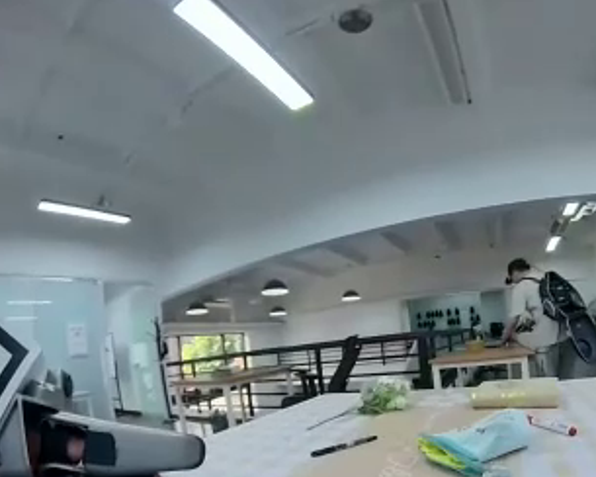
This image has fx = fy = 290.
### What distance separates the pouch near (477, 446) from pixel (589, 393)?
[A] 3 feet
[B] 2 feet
B

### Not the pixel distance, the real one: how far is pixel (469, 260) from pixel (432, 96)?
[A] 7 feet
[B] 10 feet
B

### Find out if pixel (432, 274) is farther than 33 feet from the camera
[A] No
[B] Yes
A

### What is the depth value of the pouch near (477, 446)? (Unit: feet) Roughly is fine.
1 foot.

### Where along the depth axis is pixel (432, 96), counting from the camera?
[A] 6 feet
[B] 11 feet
B

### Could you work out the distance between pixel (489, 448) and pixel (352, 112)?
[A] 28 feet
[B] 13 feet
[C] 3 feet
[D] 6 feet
B

